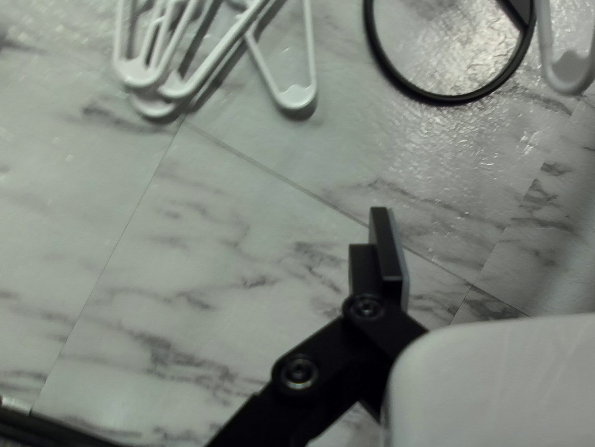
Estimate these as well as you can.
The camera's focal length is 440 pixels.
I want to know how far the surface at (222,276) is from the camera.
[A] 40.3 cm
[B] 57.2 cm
[A]
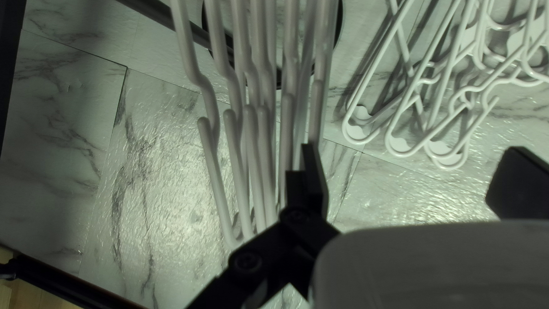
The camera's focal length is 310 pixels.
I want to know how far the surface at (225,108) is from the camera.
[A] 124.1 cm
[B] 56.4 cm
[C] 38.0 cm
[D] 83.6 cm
[C]
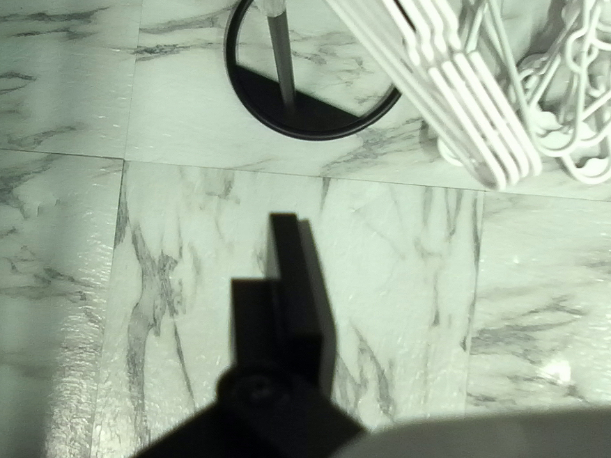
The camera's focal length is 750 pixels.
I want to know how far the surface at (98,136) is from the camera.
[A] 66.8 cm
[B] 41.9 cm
[A]
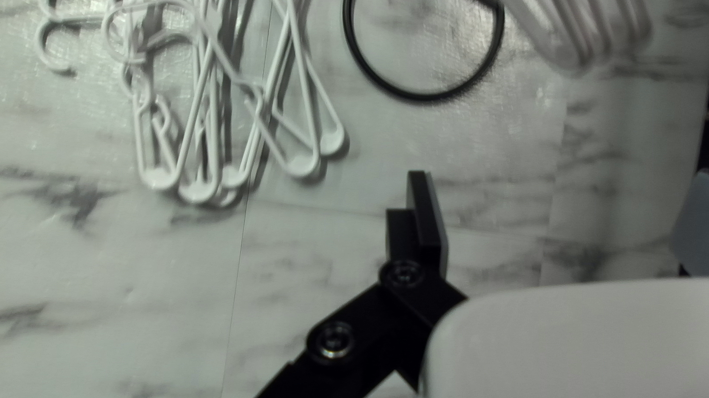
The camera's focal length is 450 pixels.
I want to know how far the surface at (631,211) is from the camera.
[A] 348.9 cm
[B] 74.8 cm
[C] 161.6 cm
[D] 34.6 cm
[D]
